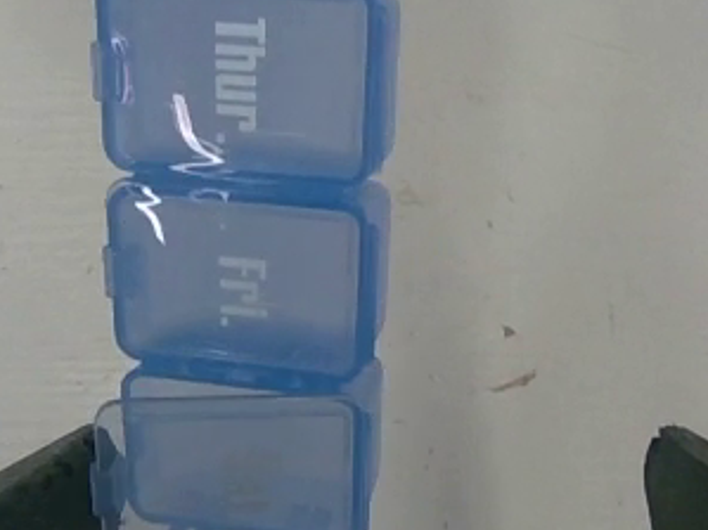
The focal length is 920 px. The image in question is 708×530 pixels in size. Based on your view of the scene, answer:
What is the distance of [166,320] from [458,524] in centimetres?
16.8

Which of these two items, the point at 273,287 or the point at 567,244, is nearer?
the point at 273,287

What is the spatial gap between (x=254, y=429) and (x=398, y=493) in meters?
0.152

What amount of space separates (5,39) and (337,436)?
0.202m

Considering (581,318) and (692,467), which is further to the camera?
(581,318)

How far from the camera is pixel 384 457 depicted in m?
0.277

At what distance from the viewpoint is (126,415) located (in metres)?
0.136

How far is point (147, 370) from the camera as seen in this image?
0.138 metres

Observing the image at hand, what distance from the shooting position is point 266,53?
0.126 meters

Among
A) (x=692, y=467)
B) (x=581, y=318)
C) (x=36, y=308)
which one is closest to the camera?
(x=692, y=467)

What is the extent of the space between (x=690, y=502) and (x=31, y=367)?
196 millimetres

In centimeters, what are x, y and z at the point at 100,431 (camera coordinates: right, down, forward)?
(-3.8, 2.5, 13.7)

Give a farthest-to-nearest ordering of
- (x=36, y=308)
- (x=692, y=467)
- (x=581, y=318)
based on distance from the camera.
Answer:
(x=581, y=318) → (x=36, y=308) → (x=692, y=467)

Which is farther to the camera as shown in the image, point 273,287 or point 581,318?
point 581,318

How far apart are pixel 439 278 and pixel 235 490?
0.166m

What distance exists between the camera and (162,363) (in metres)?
0.138

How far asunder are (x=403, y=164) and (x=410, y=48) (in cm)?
4.0

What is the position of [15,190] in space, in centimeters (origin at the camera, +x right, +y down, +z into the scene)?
(-9.8, -2.1, 27.4)

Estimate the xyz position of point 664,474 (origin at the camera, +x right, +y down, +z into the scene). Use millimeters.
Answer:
(48, 32, 137)

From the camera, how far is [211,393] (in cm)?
13.6

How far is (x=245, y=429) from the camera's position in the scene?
13.4cm

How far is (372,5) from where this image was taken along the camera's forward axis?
124 millimetres

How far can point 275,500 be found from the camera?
0.134m
